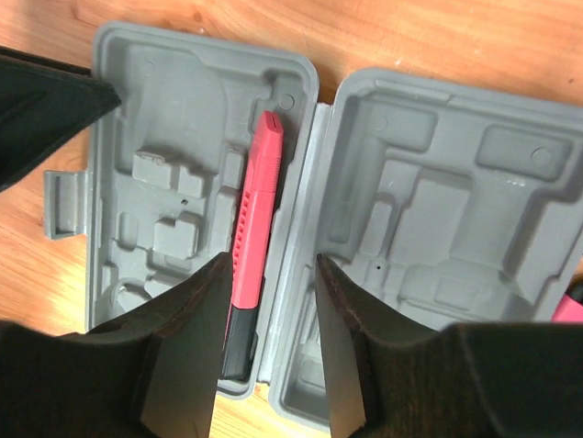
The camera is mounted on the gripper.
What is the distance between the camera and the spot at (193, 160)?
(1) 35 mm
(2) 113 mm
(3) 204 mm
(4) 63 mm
3
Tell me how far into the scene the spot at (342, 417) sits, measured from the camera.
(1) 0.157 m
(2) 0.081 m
2
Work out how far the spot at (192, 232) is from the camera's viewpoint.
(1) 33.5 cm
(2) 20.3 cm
2
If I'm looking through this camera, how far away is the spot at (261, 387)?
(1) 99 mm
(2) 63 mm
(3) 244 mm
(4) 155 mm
3
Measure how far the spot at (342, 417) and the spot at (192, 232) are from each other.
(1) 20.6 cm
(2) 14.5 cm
2
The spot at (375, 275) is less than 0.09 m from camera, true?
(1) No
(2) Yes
1
